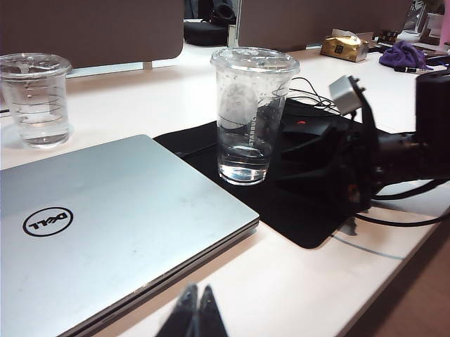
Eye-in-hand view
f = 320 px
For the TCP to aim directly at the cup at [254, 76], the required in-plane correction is 29 millimetres right and 9 millimetres up.
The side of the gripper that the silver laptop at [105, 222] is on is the left.
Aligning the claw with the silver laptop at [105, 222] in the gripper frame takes 107 millimetres left and 106 millimetres down.
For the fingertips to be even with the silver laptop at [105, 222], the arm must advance 168 millimetres.
